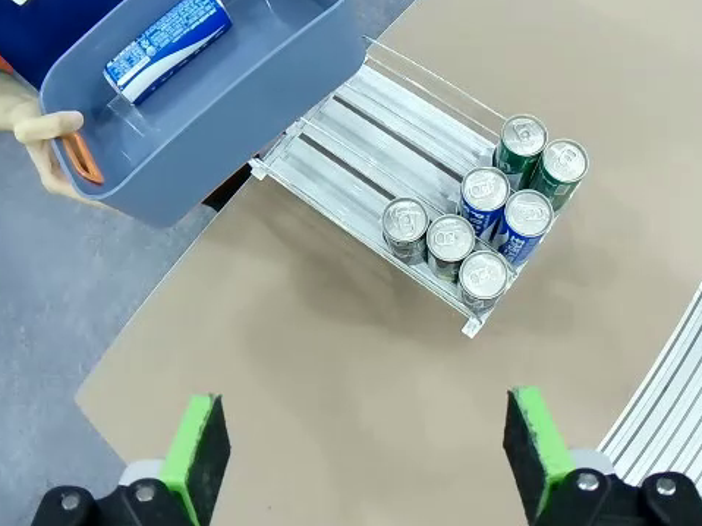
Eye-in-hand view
Question: Is the surface at 163,405 less than 300 millimetres away from where the picture was taken?
Answer: No

Question: Which of the surface at 98,330 or the surface at 205,389 is the shorter distance from the camera?
Answer: The surface at 205,389

Question: Compared to the surface at 507,134, how much farther from the lens is the surface at 452,195?
Answer: Approx. 133 millimetres

Question: Find the distance between the surface at 603,273 and the camera.
Answer: Approx. 636 millimetres

Question: Along the viewing direction, how far away is the surface at 525,274?
Answer: Approx. 651 millimetres

Question: What's the straight distance from the surface at 525,274 over to the surface at 452,195?
Answer: Approx. 142 millimetres

